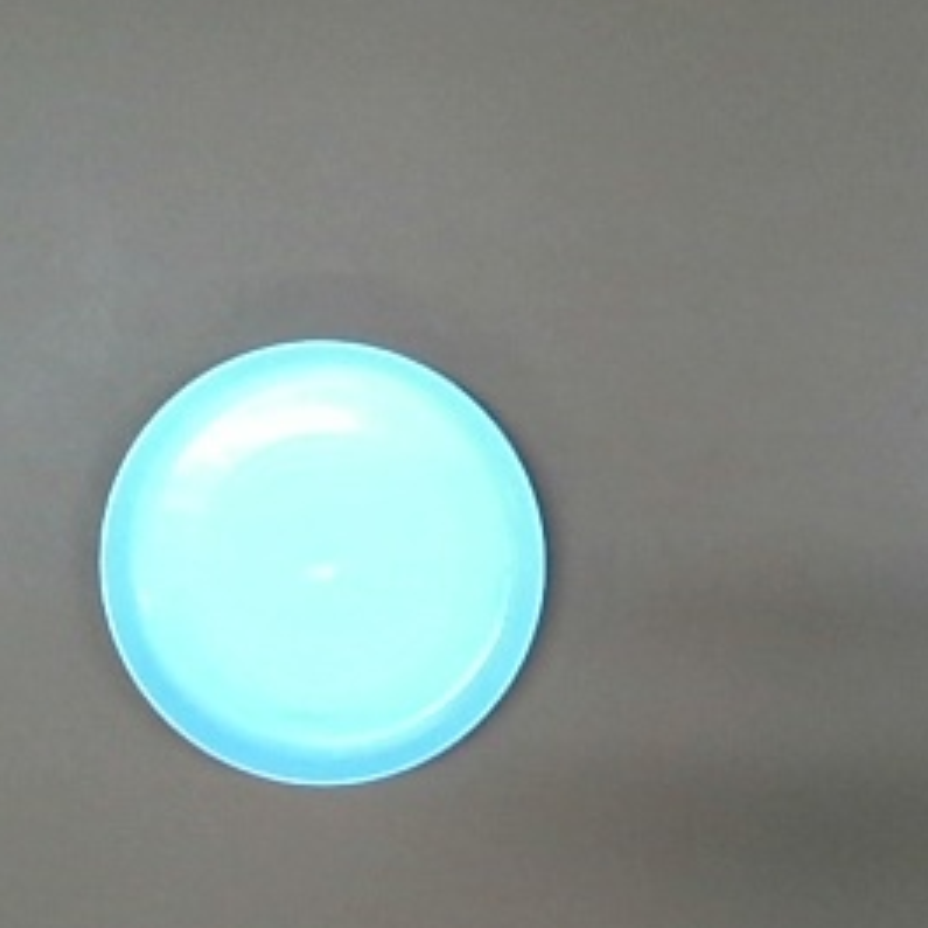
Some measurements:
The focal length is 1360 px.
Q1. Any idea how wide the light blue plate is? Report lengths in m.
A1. Just about 0.185 meters.

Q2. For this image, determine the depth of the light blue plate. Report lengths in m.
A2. Maybe 0.576 meters.

